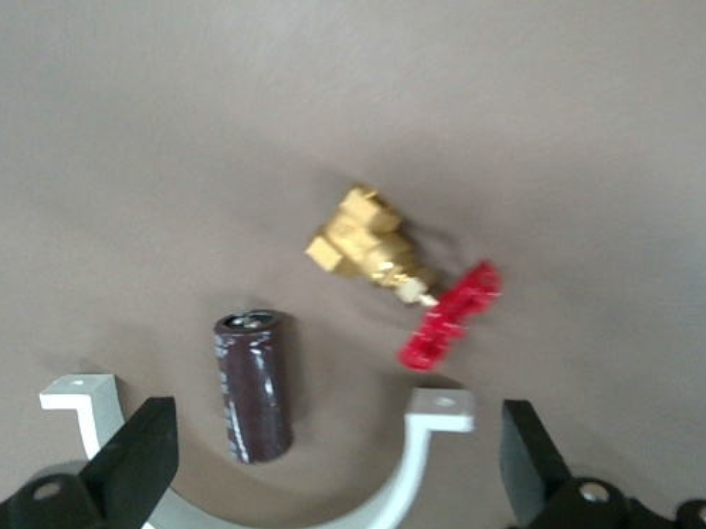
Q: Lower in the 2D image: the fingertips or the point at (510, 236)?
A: In the 2D image, the fingertips appear lower than the point at (510, 236).
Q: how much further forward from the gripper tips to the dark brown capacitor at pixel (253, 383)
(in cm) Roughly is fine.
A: 7 cm or so.
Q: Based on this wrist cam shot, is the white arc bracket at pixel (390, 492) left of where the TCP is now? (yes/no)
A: No
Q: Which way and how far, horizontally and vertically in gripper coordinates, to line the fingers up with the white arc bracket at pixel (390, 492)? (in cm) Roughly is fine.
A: The sideways and vertical offset from the gripper's axis to the white arc bracket at pixel (390, 492) is 2 cm to the right and 6 cm down.
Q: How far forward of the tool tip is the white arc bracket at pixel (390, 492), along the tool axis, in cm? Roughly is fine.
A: The white arc bracket at pixel (390, 492) is 7 cm ahead.
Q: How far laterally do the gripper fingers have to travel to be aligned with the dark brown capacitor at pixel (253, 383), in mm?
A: Probably 41 mm to the left.
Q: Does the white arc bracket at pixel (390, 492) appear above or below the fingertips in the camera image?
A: In the camera image, the white arc bracket at pixel (390, 492) is below the fingertips.
